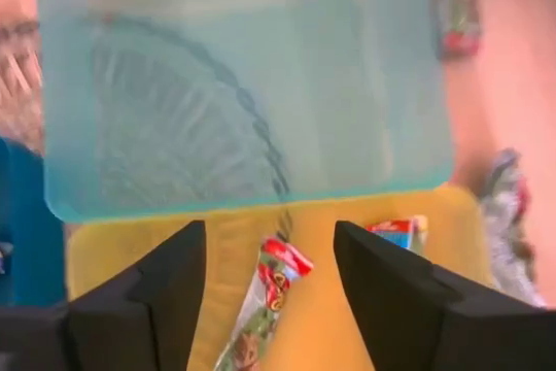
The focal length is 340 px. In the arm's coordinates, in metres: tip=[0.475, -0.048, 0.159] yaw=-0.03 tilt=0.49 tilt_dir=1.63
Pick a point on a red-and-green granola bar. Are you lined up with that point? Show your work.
Red-and-green granola bar: at (265, 299)
Spot straight below the gripper: (258, 234)
Offset right in the picture ≈ 0.004 m
Offset up in the picture ≈ -0.046 m
Picture right, in the arm's axes = (cos(yaw), sin(yaw)) = (cos(-0.03), sin(-0.03)) = (1.000, -0.030)
Picture up, in the arm's axes = (-sin(yaw), cos(yaw)) = (0.030, 1.000)
Move = offset right × picture right + offset up × picture up = 0.004 × (1.000, -0.030) + (-0.046) × (0.030, 1.000) = (0.003, -0.046) m
New position = tip + move = (0.475, -0.048) + (0.003, -0.046) = (0.478, -0.094) m
Length of the move = √(0.003² + (-0.046)²) = 0.046 m
Lined up (within 0.02 m)? 0.046 ≥ 0.02, so no
